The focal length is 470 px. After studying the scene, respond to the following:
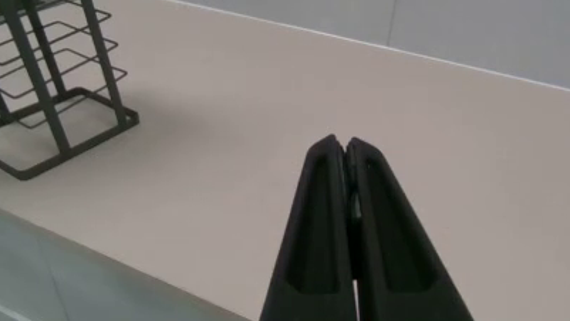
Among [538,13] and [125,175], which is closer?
[125,175]

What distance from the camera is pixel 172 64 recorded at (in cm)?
60.7

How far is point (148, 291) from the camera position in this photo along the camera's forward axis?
1.316 feet

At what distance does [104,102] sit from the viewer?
1.741 feet

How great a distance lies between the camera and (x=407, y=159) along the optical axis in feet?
1.538

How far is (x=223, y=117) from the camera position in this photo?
1.700 ft

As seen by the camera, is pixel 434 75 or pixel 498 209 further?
pixel 434 75

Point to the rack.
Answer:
[27,44]

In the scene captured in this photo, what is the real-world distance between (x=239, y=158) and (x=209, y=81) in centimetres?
15.1

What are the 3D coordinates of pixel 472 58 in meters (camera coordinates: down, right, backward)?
(-0.159, 0.293, -0.708)

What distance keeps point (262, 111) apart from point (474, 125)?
242 millimetres

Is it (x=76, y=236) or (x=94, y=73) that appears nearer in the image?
(x=76, y=236)

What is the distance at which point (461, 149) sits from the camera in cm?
48.3

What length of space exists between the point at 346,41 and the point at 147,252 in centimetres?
42.3

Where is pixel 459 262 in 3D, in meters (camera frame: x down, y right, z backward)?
(0.084, 0.145, -0.375)

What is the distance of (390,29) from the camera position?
73.6cm

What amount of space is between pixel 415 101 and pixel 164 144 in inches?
11.56

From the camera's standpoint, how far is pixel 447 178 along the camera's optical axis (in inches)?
17.72
